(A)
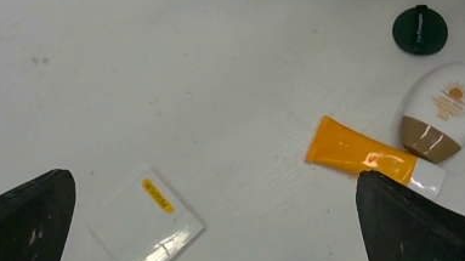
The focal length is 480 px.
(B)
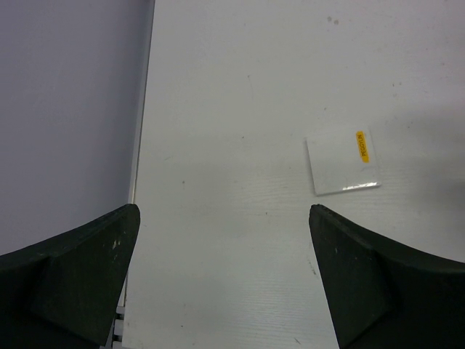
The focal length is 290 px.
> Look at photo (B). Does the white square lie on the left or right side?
right
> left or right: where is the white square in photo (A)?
left
